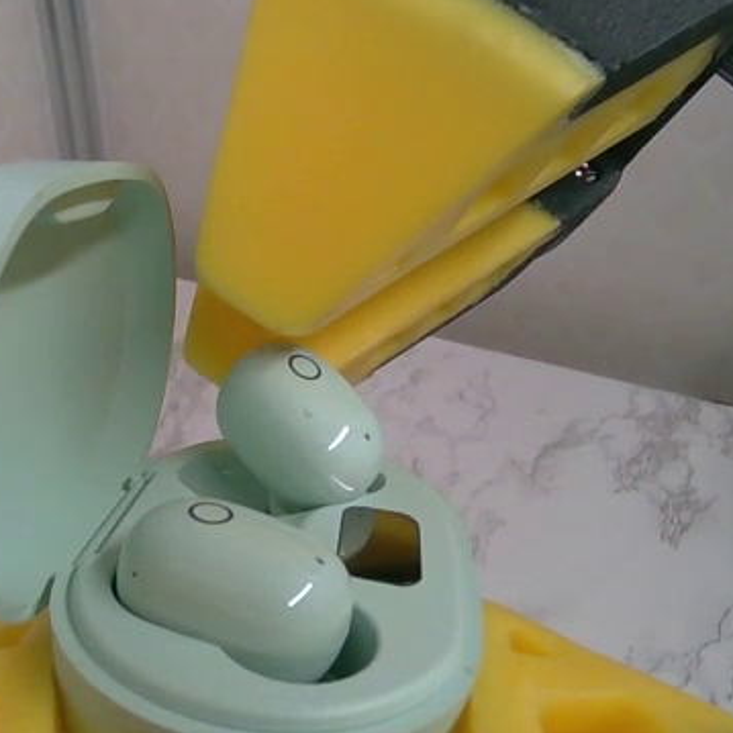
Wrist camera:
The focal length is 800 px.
Which side of the earbud at <219, 572>, left or right in the camera view, faces away from the lid?

right

Pushing the lid rightward: does that bring it nearer the image centre?

yes

Should someone behind the camera, looking the same way, grab the earbud at <219, 572> with their left or right hand to avoid reaching across their body?

left

